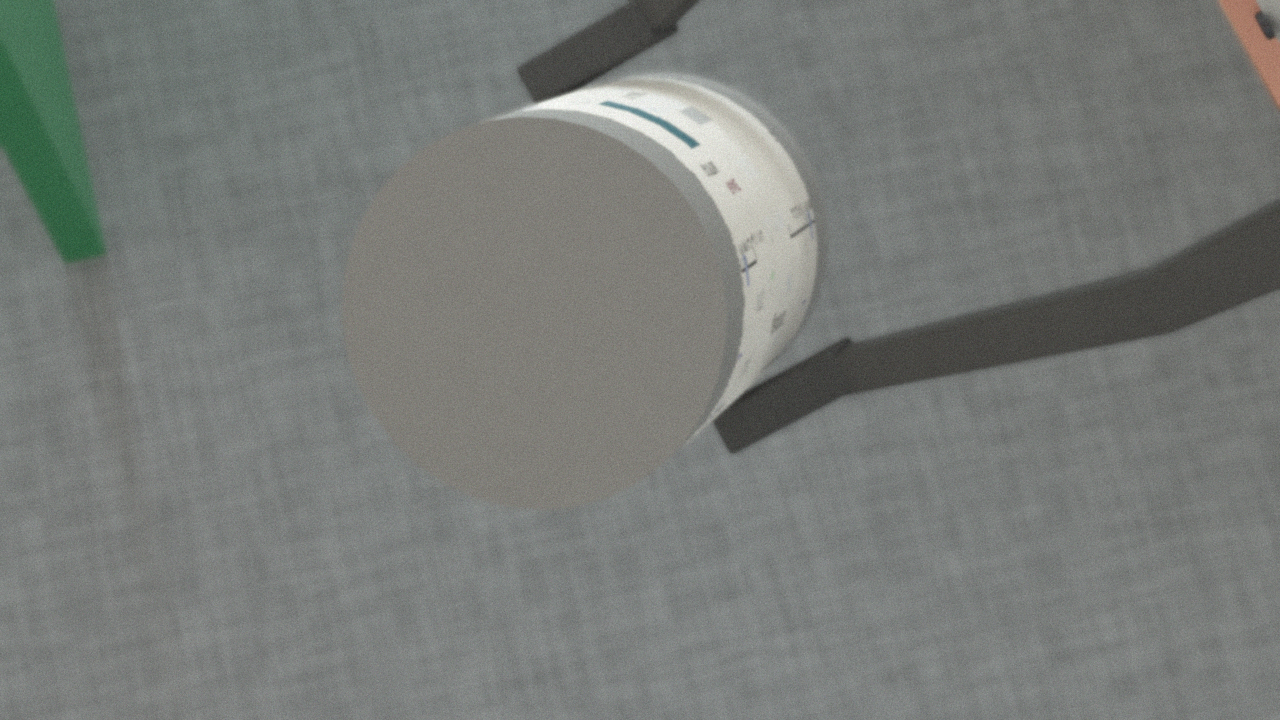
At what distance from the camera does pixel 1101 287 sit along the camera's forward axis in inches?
21.26

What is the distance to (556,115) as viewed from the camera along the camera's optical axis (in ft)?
1.606

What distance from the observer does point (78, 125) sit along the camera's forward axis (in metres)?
1.464

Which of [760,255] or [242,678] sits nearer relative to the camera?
[760,255]

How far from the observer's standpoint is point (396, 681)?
1395mm

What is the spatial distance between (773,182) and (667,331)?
2.55 inches

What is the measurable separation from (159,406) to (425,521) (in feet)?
0.436

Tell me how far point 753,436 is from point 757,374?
1.2cm

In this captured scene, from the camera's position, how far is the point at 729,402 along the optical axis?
52.7cm

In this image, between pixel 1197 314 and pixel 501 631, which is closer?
pixel 1197 314

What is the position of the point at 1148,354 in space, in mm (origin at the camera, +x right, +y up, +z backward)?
(232, 3, -1440)

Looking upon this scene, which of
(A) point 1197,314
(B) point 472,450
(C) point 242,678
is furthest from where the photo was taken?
(C) point 242,678

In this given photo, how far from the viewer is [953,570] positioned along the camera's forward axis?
4.626 ft

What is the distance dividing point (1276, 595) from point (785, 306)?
0.913 meters

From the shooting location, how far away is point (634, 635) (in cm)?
140.1

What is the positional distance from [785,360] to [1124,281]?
900 millimetres

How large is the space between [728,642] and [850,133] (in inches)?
9.79

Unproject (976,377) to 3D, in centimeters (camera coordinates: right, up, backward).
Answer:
(15.3, -0.8, -143.7)

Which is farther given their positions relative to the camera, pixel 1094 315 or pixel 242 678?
pixel 242 678

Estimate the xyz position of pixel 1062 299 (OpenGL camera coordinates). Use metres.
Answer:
(0.072, 0.010, -0.538)

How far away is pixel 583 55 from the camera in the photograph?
0.544 metres

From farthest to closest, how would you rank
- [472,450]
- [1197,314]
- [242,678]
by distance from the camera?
[242,678], [1197,314], [472,450]

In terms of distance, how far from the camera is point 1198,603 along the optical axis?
1.406 m
